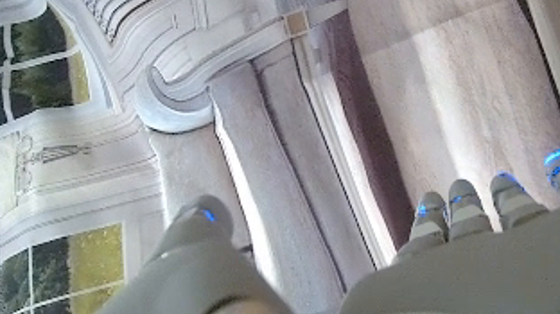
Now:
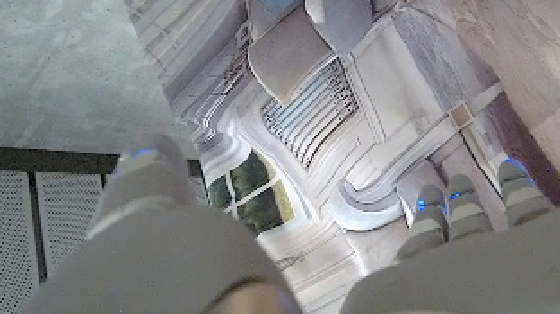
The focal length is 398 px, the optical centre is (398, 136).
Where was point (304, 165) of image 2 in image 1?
[108, 38]
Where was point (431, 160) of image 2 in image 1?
[253, 64]
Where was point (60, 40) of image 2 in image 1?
out of view
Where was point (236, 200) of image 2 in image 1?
[12, 61]
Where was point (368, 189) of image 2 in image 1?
[179, 83]
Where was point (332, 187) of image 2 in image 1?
[139, 73]
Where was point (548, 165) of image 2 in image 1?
[371, 99]
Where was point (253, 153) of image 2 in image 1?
[50, 10]
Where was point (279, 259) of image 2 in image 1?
[55, 145]
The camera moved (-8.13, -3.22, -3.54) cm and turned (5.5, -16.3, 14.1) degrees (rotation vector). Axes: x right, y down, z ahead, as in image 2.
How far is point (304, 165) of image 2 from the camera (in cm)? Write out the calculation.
Same point in image 1: (108, 38)
Lens distortion: small, but non-square pixels can throw off triangulation
Depth by eye ≈ 68.3 cm
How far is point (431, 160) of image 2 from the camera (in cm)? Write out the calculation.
Same point in image 1: (253, 64)
Lens distortion: small, but non-square pixels can throw off triangulation
Depth by eye ≈ 51.0 cm
